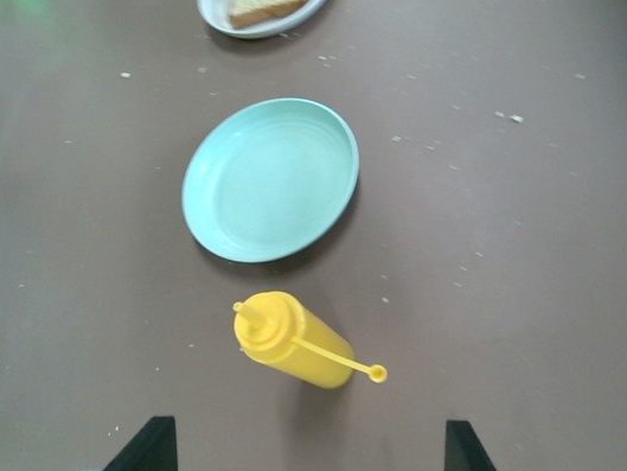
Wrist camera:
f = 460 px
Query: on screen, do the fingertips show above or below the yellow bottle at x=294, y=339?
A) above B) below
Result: B
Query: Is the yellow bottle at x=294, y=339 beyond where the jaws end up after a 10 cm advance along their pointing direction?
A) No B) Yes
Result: B
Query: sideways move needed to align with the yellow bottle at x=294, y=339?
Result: 2.0 cm to the left
